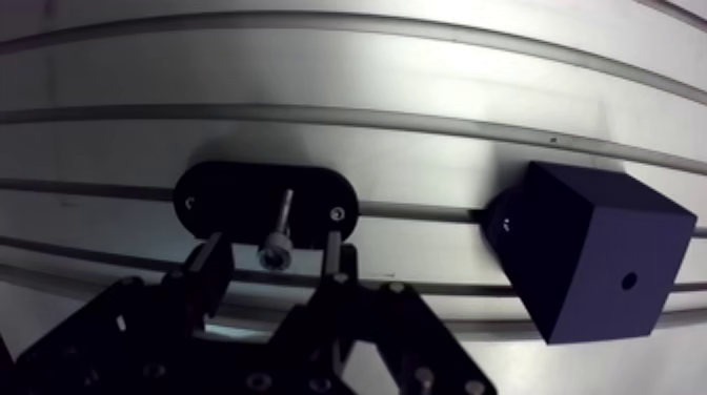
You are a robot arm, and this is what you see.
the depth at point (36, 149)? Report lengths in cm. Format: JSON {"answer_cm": 21.1}
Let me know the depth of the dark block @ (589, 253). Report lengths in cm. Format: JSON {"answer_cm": 15.4}
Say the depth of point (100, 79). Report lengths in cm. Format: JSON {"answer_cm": 19.5}
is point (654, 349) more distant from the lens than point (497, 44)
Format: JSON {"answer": true}
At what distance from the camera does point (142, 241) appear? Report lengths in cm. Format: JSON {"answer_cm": 23.3}
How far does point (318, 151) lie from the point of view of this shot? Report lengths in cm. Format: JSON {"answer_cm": 21.2}
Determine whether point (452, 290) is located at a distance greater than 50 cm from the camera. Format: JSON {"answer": false}
